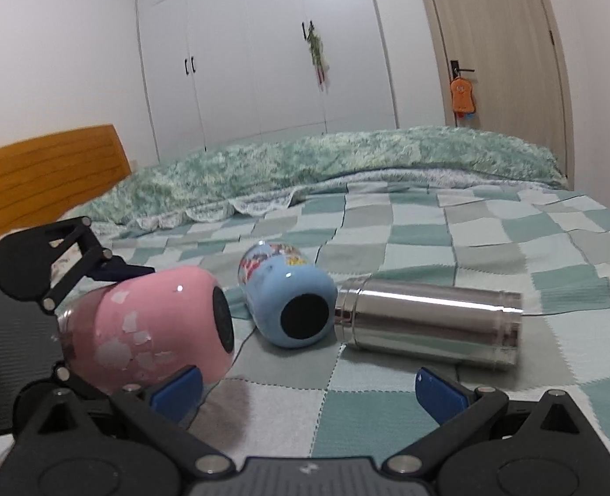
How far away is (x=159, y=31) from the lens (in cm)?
195.2

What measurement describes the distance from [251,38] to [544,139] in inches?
80.16

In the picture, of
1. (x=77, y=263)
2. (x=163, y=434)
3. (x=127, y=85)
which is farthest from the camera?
(x=127, y=85)

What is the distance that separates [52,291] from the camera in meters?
0.144

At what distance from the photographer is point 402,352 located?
0.828 ft

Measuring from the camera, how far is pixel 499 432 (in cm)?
7.2

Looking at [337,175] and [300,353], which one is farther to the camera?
[337,175]

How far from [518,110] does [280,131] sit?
5.186 feet

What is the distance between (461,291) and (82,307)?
0.280 metres

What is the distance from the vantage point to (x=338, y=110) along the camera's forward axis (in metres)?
1.944

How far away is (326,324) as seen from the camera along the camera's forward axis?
0.980 feet

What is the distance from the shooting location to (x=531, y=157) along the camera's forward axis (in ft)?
2.532

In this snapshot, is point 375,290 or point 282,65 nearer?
point 375,290

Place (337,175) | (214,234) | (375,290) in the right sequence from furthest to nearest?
(337,175), (214,234), (375,290)

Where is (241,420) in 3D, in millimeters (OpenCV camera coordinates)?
(-48, 127, 217)

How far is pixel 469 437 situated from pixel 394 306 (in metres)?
0.196

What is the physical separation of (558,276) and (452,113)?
1822 mm

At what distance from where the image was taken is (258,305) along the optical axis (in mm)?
287

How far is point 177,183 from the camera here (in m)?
1.109

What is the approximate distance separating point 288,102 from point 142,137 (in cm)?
112.4

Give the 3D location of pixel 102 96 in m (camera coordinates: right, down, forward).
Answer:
(-1.361, -1.073, 1.739)

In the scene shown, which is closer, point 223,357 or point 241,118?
point 223,357

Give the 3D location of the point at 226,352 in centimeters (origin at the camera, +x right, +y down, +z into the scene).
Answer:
(-4.9, 6.4, 19.0)
